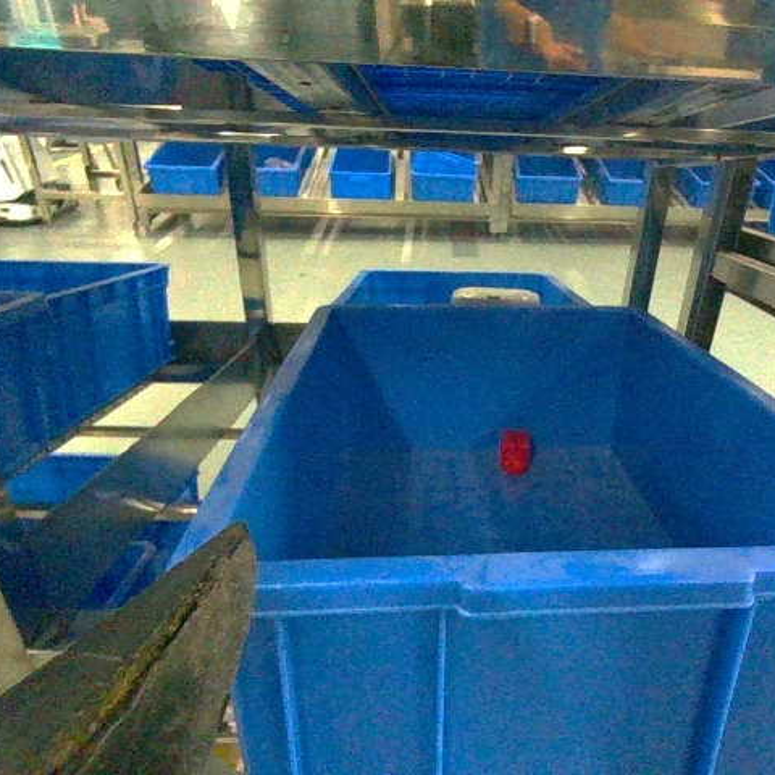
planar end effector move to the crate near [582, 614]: right by 3.8 cm, down by 14.0 cm
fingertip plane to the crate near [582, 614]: 11.2 cm
